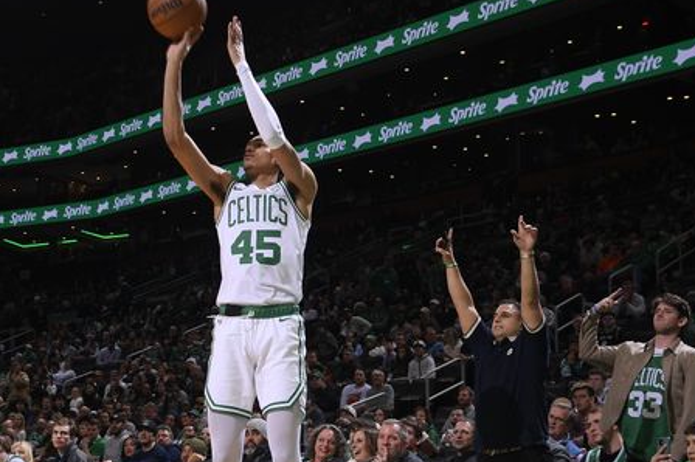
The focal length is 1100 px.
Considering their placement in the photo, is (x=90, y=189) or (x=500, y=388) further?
(x=90, y=189)

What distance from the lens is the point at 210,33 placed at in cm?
3248

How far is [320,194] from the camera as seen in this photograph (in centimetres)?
2955

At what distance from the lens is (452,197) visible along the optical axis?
26.9 meters

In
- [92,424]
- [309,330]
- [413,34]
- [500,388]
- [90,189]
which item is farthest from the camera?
[90,189]

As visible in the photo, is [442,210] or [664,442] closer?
[664,442]

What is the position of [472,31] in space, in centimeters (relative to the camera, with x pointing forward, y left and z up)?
(2256, -248, 398)

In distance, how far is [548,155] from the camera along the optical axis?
82.6ft

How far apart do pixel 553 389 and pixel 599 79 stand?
899 cm

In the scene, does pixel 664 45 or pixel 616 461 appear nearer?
pixel 616 461

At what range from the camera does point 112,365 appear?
2283cm

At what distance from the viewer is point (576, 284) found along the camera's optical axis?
1661 centimetres

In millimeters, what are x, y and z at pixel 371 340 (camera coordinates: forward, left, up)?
(17279, -376, -1721)

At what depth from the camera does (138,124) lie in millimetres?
28966

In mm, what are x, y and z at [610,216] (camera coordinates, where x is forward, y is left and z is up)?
(19385, -4519, 240)

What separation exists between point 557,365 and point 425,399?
176cm

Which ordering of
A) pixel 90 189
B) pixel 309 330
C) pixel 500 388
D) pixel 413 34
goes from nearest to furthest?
pixel 500 388 → pixel 309 330 → pixel 413 34 → pixel 90 189

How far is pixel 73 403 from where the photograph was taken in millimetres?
19408

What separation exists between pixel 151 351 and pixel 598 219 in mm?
9101

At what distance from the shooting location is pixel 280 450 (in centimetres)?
484

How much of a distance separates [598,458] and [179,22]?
13.2 ft

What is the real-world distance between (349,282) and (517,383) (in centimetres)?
1610

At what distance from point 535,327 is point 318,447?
2.41 meters
